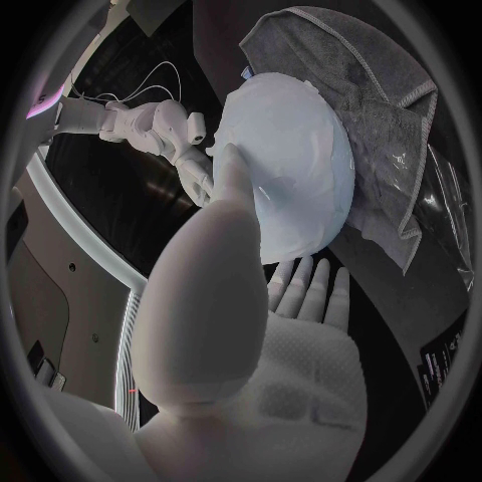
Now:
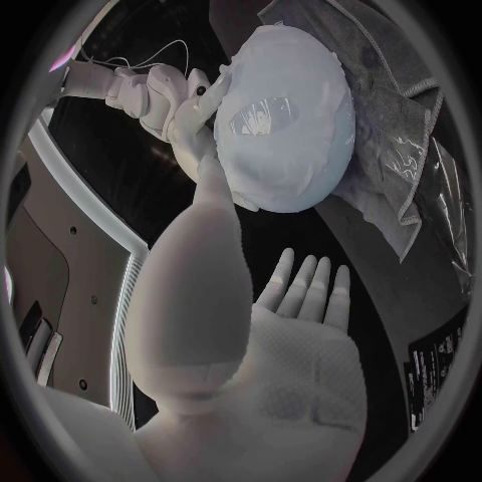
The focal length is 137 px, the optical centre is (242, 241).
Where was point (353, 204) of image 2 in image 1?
[350, 223]
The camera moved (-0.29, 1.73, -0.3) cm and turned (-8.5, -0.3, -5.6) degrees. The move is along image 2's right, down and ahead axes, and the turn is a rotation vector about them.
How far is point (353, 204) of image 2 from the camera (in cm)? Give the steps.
Same point in image 1: (350, 223)
Lens distortion: too large to triangulate
Depth ~ 18.5 cm
